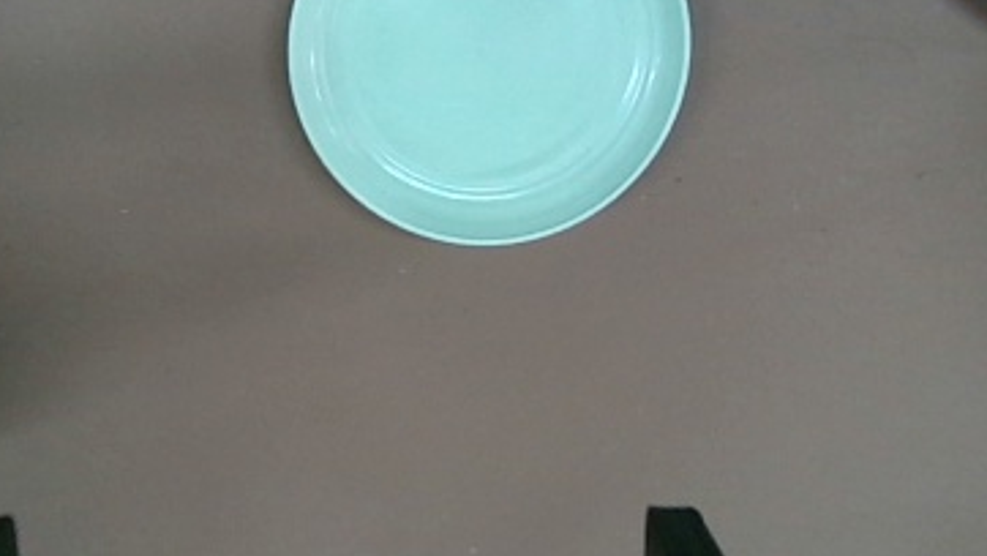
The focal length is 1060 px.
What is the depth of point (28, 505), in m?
0.606
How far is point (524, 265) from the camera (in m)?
0.577
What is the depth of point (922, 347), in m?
0.597
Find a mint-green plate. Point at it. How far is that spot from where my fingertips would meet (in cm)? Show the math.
Where the fingertips would meet: at (340, 533), depth ≈ 16.4 cm
Mint-green plate: at (492, 12), depth ≈ 53.3 cm
Ahead = object depth − fingertip depth = 53.3 − 16.4 = 36.9 cm
Right of the fingertips ≈ 5.3 cm
Down from the fingertips ≈ -12.4 cm
Total distance = √(ahead² + right² + down²) = √(36.9² + 5.3² + (-12.4)²) = 39.3 cm
